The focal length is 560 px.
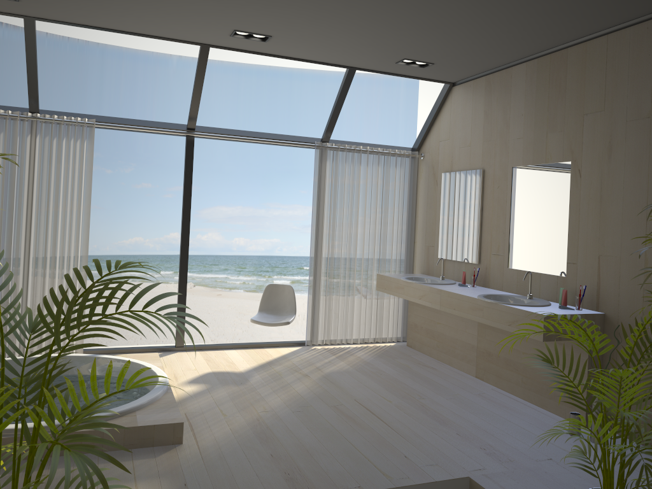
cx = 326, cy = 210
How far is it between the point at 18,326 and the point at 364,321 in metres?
4.51

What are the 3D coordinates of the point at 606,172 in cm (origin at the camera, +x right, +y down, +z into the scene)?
(195, -27, 391)

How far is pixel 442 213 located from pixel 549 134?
1.56 metres

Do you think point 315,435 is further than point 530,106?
No

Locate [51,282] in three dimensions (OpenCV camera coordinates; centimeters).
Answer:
(-236, 62, 486)

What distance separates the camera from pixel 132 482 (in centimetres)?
276

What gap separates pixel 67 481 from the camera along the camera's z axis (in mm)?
1354

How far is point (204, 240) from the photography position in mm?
15548

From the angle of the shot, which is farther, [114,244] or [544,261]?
[114,244]

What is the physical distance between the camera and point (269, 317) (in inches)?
207

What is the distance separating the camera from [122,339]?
14.9 metres

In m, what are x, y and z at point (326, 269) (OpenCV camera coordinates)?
(0.01, 0.60, 5.77)

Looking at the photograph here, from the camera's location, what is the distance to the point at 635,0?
3.44 metres

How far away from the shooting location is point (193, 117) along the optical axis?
17.4ft

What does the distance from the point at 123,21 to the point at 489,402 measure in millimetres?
4010

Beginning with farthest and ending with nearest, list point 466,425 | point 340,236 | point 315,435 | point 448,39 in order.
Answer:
1. point 340,236
2. point 448,39
3. point 466,425
4. point 315,435

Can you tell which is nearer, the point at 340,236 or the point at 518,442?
the point at 518,442

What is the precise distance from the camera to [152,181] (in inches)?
595

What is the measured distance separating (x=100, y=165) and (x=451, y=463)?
13407mm

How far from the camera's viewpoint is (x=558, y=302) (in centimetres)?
426

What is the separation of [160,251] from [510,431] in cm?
1284

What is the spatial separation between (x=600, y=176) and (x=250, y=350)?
348 cm

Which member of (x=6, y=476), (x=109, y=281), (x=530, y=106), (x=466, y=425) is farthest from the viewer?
(x=530, y=106)
